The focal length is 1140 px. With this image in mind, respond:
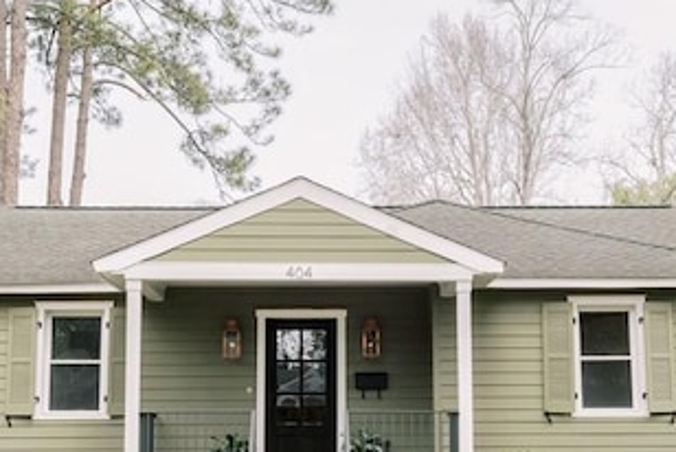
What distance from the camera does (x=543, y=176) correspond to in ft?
91.6

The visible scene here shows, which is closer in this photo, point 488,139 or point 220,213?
point 220,213

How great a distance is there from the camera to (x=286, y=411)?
13.2 metres

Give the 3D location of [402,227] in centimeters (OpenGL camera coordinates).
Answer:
(67, -1, -1180)

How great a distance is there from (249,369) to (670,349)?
4740 millimetres

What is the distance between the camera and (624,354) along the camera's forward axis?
12.8m

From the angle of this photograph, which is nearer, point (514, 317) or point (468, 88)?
point (514, 317)

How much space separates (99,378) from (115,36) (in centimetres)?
1055

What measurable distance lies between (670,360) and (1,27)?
13.2 metres

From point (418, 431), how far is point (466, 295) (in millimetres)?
2203

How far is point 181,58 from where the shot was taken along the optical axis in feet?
72.6

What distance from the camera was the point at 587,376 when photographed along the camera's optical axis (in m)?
12.8

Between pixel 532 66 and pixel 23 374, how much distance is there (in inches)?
728

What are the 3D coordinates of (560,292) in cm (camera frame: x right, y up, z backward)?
(250, -75, -1276)

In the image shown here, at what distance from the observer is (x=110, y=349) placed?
42.2 feet

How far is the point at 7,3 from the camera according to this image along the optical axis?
841 inches

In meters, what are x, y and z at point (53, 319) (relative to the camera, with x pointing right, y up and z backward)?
(-3.23, -1.06, -12.97)

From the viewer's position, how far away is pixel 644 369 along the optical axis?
12640 millimetres

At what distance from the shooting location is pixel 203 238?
38.4ft

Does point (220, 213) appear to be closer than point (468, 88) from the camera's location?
Yes

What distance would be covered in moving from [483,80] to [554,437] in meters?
17.0
